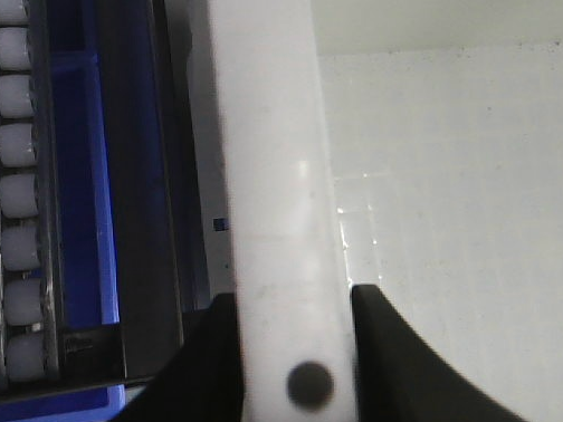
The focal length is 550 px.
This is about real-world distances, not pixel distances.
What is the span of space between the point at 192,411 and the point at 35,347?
0.31 meters

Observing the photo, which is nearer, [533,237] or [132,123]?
[533,237]

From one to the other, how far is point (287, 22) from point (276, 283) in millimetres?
42

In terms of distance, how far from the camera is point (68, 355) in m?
0.35

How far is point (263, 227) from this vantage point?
0.09 metres

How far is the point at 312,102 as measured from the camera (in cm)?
8.7

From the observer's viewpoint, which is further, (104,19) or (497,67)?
(104,19)

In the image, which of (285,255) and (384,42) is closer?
(285,255)

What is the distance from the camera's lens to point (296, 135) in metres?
0.09

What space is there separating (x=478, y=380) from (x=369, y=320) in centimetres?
21.0

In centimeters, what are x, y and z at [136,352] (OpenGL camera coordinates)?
(-8.7, -8.6, -34.1)

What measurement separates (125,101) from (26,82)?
0.222 ft

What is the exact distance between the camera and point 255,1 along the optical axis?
0.296 ft

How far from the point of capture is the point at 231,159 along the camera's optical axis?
8.5 cm

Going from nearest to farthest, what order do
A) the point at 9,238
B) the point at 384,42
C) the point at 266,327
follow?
1. the point at 266,327
2. the point at 384,42
3. the point at 9,238

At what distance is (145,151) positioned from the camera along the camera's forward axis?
0.36 meters

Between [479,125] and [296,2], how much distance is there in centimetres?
24.6

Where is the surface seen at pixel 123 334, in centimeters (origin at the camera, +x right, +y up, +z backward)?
(-9.6, -7.5, -34.4)

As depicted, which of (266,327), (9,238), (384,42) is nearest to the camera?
(266,327)

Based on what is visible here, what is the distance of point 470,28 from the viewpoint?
292 millimetres

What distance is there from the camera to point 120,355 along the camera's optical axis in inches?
13.59

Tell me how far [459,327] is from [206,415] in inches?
9.28

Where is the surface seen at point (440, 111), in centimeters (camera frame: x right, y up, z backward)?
(8.9, 5.6, -30.6)
